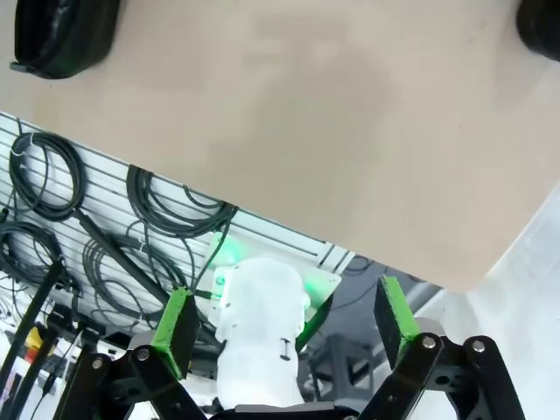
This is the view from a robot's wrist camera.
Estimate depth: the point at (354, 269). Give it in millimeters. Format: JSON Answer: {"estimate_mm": 1550}
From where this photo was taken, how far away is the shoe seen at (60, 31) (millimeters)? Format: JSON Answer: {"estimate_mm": 161}
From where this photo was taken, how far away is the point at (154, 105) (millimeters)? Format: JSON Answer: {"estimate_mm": 275}
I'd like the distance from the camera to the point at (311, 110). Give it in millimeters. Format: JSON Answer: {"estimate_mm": 277}
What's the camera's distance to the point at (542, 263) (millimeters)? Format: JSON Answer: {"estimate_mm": 1025}
